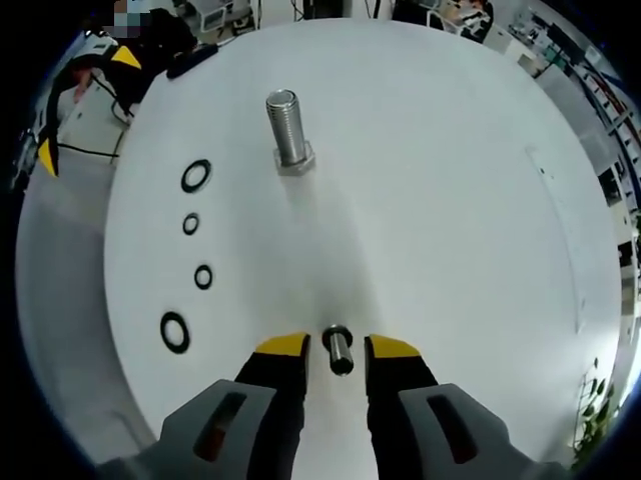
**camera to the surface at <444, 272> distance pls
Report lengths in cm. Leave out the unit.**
14.1

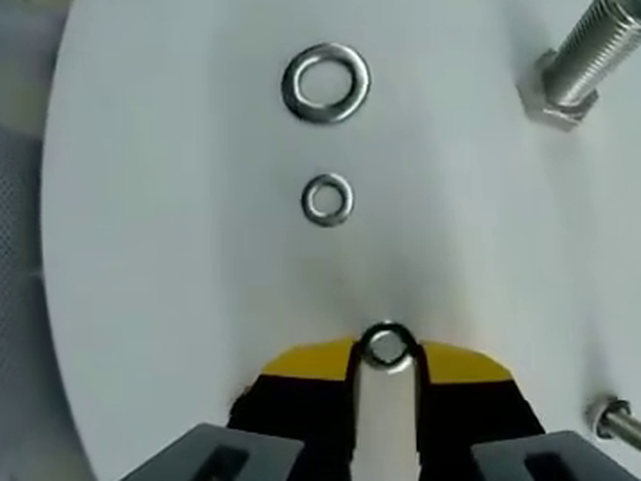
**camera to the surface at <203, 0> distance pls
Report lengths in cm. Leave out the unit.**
15.5

